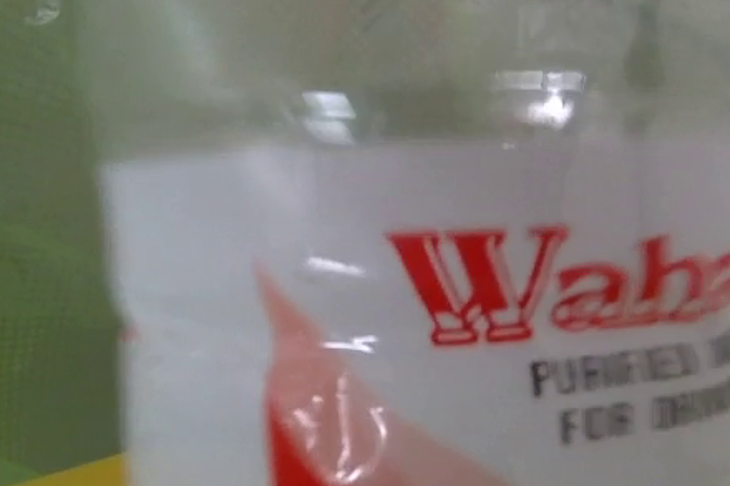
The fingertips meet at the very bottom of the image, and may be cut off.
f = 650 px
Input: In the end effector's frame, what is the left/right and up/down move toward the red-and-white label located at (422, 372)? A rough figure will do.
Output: Left by 0 centimeters and up by 4 centimeters
